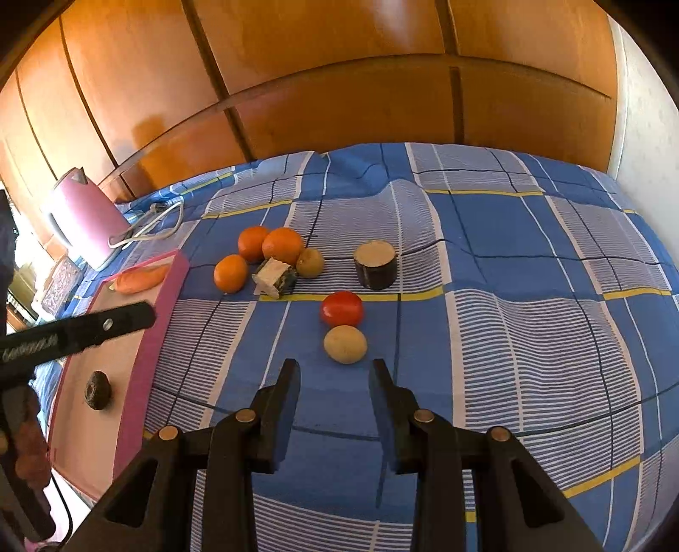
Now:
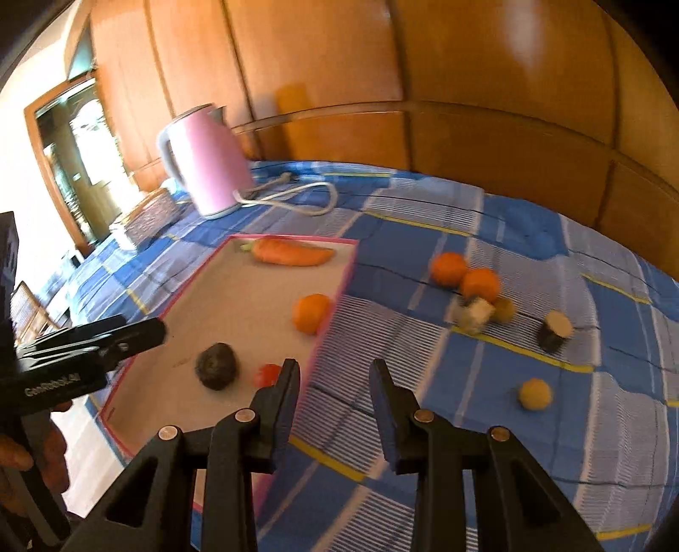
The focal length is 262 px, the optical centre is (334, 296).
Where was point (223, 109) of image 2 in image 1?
[83, 169]
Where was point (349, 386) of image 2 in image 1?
[176, 379]
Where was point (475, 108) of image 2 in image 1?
[285, 78]
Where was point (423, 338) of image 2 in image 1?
[232, 318]
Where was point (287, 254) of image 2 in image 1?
[137, 281]
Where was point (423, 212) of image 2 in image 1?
[252, 196]
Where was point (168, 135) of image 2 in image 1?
[49, 208]
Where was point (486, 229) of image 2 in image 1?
[310, 188]
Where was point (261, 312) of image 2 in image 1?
[125, 337]
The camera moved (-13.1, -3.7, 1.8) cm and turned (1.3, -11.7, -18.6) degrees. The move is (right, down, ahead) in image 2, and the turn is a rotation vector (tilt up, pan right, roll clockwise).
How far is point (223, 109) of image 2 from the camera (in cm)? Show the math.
In image 1: (83, 169)
Lens distortion: too large to triangulate
Estimated depth ≈ 38.0 cm
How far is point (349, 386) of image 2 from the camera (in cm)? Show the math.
In image 1: (176, 379)
Lens distortion: too large to triangulate
Estimated depth ≈ 20.4 cm
